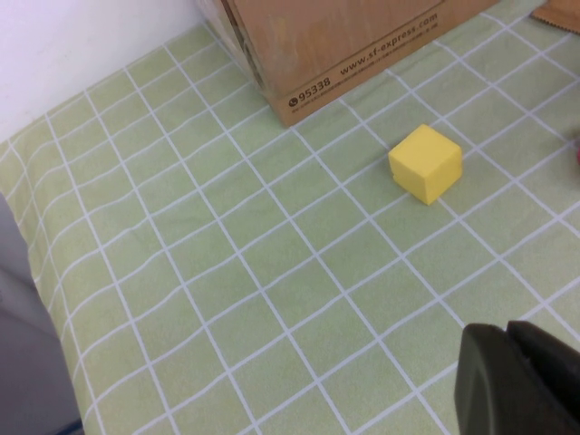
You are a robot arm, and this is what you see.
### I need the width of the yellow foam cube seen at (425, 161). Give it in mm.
Something like 48 mm.

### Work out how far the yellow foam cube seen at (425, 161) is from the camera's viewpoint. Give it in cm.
38.1 cm or so.

